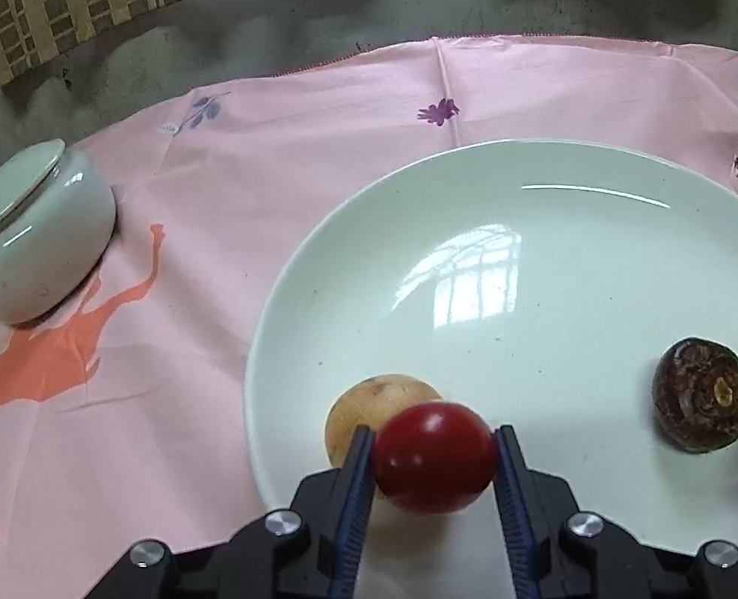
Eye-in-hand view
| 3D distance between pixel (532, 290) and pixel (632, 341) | 5cm |
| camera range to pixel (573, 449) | 15cm |
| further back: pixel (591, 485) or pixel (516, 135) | pixel (516, 135) |
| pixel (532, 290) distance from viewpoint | 20cm |
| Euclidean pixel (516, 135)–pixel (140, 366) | 26cm |
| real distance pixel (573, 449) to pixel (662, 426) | 4cm |
